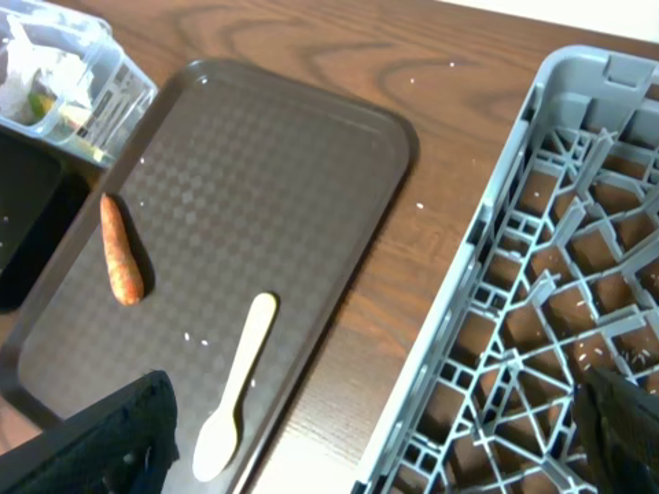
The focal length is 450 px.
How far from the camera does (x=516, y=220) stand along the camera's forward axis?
1.192 ft

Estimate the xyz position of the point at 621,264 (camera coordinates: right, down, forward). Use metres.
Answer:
(0.218, 0.013, 0.313)

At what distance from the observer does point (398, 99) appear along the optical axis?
439 millimetres

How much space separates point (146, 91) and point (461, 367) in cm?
44.1

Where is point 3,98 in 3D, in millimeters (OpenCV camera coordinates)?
(-389, -179, 566)

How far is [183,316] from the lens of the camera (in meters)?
0.44

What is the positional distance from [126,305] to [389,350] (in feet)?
0.87

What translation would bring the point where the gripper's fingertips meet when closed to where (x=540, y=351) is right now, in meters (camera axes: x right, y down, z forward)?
(0.149, 0.044, 0.225)

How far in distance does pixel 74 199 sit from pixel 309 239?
276mm

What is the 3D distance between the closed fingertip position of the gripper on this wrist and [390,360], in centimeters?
28.6

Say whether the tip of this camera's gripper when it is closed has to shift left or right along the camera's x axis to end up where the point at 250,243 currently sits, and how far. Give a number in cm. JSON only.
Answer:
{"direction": "left", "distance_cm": 8.3}

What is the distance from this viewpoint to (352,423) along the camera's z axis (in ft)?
1.20

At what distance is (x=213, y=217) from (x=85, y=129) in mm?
154

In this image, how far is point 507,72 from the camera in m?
0.41

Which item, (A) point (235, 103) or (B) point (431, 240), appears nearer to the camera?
(B) point (431, 240)

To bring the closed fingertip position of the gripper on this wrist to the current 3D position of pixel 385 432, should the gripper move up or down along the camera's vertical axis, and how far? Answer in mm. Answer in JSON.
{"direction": "down", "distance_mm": 77}

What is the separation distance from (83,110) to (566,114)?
1.459 ft

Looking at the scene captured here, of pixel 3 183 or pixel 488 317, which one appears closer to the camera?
pixel 488 317

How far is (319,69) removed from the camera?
1.569 ft

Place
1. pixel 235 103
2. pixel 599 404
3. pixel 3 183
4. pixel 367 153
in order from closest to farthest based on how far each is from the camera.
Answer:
pixel 599 404 → pixel 367 153 → pixel 235 103 → pixel 3 183

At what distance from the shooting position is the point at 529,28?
418 mm

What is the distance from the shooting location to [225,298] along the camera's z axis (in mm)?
429

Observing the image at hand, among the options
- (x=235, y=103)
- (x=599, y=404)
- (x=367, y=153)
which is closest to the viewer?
(x=599, y=404)

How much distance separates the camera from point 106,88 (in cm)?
46.6

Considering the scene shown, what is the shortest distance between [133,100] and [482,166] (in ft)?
1.24

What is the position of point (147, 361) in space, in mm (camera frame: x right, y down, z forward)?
(-170, 108, 435)
